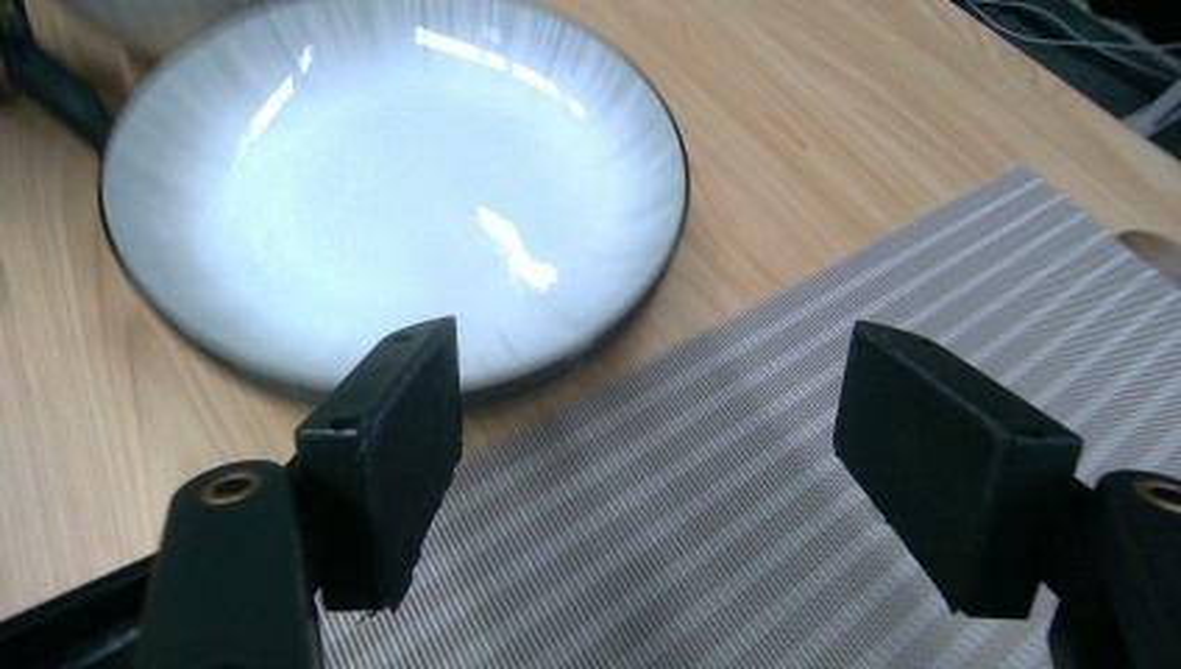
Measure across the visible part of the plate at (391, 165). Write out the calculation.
Actual size ≈ 17.7 cm
Opposite edges: (104, 197), (686, 197)
Size in pixels = 686 - 104 = 582 px
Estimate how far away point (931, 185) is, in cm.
29.0
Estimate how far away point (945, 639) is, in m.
0.182
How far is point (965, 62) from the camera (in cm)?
35.0
